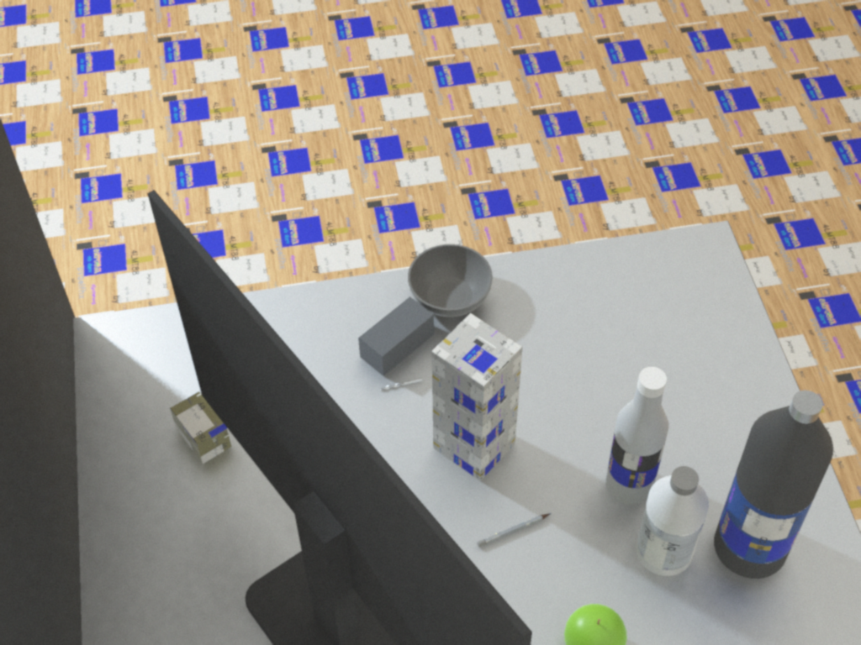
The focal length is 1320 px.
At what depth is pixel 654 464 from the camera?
5.073ft

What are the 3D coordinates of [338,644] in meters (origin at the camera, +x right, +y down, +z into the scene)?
(-0.103, 0.361, 1.476)

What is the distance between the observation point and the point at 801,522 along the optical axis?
1469mm

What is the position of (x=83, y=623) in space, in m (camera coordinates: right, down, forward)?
(-0.402, 0.350, 1.527)

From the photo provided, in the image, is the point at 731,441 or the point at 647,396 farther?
the point at 731,441

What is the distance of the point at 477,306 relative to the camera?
1.761 metres

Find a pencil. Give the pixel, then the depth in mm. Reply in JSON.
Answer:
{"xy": [511, 530], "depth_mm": 1586}

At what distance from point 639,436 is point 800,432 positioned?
0.685ft

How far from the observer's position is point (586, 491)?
5.331ft

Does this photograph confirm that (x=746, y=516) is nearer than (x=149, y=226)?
Yes

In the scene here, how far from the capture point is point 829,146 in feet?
9.867

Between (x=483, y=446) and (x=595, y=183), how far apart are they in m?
1.479

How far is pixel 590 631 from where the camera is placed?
4.751 ft

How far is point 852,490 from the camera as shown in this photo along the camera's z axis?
8.112 ft

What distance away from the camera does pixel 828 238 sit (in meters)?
2.842

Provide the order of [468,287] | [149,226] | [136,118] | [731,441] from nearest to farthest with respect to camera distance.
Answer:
[731,441], [468,287], [149,226], [136,118]

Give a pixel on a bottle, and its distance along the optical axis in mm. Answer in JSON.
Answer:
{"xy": [638, 441], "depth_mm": 1501}

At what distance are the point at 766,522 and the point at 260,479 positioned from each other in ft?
2.011

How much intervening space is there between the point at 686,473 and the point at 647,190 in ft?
5.161
